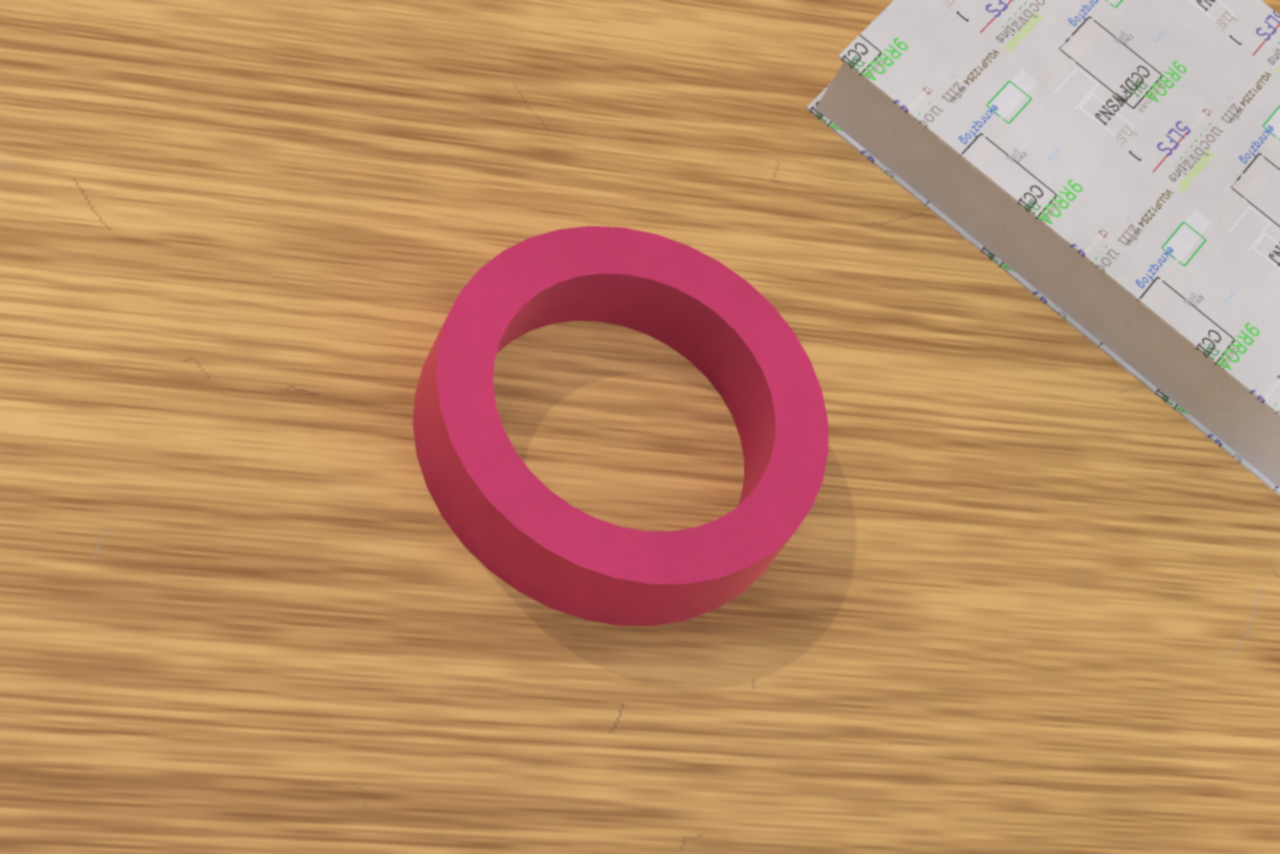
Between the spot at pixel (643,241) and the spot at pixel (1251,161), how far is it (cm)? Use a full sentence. From the spot at pixel (1251,161) to the spot at pixel (643,241) it is 19.8 centimeters.
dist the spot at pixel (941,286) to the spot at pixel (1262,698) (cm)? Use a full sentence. The distance separating the spot at pixel (941,286) and the spot at pixel (1262,698) is roughly 14.5 centimeters.
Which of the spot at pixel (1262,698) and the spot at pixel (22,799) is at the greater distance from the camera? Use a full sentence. Between the spot at pixel (1262,698) and the spot at pixel (22,799), the greater distance from the camera belongs to the spot at pixel (1262,698).
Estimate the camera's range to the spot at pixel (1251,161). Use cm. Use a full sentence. By my estimate, the spot at pixel (1251,161) is 86.6 centimeters from the camera.
